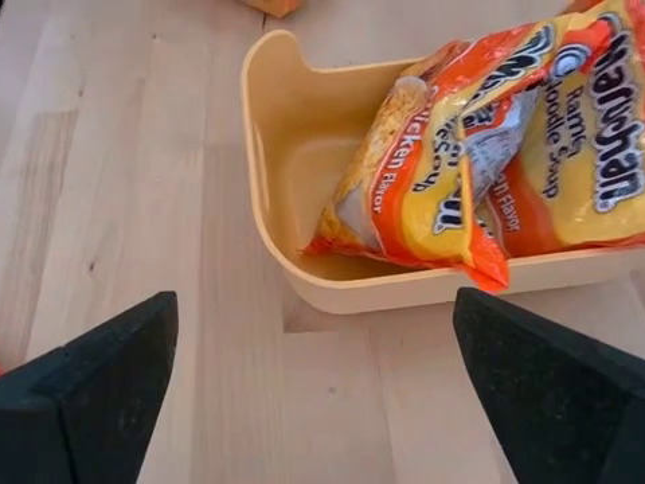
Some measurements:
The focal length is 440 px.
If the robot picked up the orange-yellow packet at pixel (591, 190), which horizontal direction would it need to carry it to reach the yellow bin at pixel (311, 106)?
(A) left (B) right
(A) left

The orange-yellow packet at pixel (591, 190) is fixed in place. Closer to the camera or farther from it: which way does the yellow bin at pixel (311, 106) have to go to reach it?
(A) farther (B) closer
(B) closer

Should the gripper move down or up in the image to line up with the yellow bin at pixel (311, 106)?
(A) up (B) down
(A) up

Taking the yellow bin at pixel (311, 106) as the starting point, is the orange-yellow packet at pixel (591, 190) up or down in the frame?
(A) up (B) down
(B) down

